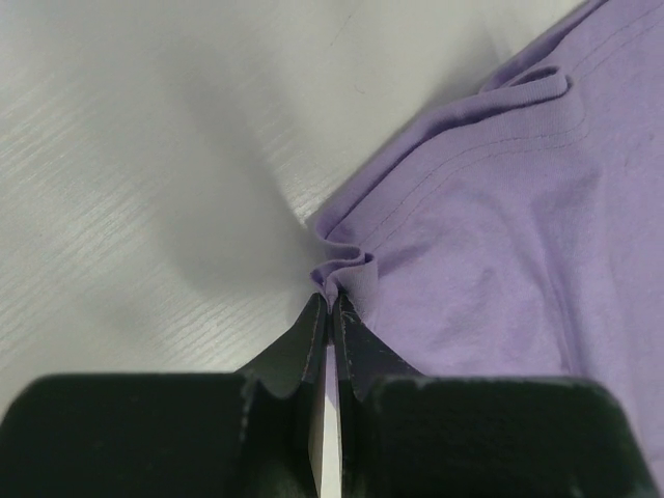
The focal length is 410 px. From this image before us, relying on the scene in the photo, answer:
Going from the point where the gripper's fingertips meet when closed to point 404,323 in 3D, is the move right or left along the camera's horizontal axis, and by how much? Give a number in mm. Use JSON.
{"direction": "right", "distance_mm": 33}

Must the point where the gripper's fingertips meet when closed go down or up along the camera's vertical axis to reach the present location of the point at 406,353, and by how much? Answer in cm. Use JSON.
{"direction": "down", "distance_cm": 2.8}

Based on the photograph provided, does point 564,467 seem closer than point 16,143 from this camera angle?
Yes

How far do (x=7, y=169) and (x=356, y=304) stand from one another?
0.124m

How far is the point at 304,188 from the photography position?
14.6 centimetres

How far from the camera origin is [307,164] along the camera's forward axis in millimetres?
143

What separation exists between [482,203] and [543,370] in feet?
0.354

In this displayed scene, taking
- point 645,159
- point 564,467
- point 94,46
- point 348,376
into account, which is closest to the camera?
point 564,467

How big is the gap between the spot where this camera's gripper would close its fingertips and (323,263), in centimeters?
1.7

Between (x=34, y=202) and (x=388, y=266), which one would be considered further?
(x=388, y=266)

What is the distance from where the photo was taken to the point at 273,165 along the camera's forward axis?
0.460 feet

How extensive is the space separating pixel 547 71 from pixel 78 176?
0.551 ft

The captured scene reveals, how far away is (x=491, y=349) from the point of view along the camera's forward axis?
201 millimetres

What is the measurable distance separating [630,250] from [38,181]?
25.1 cm

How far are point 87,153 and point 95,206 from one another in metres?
0.017

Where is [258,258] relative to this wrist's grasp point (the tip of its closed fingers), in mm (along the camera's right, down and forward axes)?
(-26, -16, 1)

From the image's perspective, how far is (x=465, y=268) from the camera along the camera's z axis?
179mm

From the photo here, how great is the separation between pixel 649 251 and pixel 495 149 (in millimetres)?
113

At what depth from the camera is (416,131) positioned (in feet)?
0.490

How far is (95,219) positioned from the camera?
0.131 metres

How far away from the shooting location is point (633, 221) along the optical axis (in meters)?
0.194

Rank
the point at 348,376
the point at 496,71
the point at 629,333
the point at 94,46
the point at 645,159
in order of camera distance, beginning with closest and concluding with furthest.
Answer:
the point at 348,376, the point at 94,46, the point at 496,71, the point at 645,159, the point at 629,333

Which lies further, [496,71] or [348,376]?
[496,71]

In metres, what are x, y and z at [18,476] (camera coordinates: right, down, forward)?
(-0.023, 0.016, 0.030)

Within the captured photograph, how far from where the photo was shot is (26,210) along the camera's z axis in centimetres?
12.5

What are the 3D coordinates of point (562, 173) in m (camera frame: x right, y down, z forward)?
(0.096, -0.034, 0.169)

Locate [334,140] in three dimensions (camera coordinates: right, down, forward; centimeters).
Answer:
(0.0, -4.0, 14.3)
